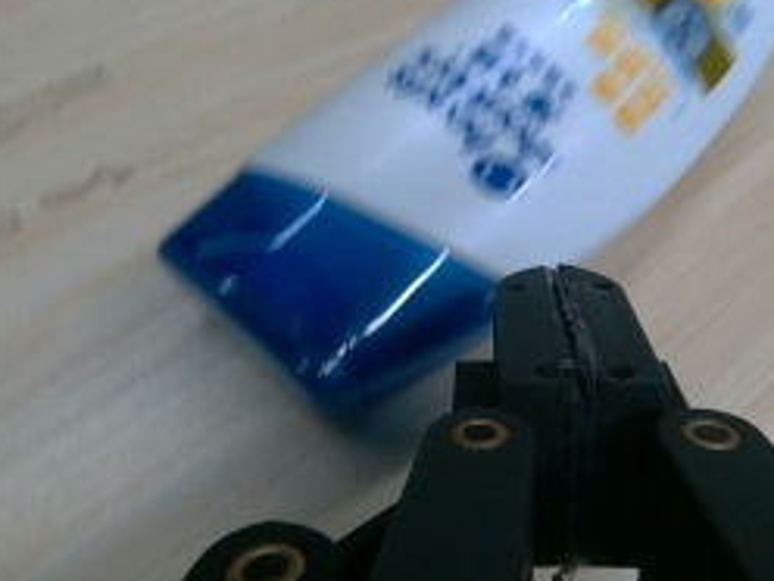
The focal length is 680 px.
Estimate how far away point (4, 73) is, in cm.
15.1
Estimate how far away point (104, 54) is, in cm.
15.7
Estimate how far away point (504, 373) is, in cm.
7.9
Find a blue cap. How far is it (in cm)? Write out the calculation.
Location: (313, 292)
Edge pixels: (270, 346), (380, 223)
Size in pixels = sqrt((380 - 270)^2 + (346 - 223)^2) = 165 px
Actual size: about 2.8 cm
Depth = focal length * actual size / size in pixels = 680 * 2.8 / 165 = 11.5 cm
